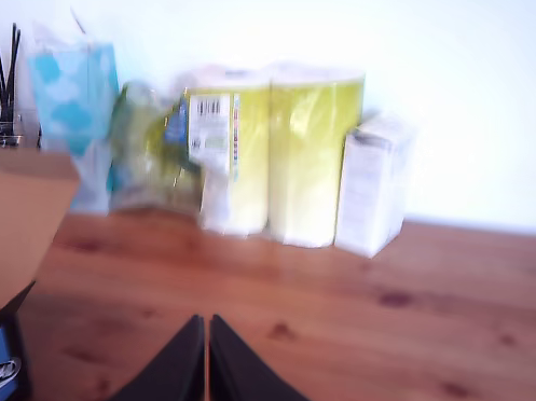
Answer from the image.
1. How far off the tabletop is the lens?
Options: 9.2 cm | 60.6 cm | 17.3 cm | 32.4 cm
32.4 cm
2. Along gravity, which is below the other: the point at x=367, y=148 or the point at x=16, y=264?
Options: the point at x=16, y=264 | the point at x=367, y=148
the point at x=16, y=264
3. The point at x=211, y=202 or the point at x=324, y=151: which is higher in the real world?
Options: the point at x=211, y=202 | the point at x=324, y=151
the point at x=324, y=151
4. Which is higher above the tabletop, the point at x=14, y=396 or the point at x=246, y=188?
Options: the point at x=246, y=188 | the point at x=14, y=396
the point at x=246, y=188
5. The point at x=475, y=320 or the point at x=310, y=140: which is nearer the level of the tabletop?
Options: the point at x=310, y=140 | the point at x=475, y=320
the point at x=475, y=320
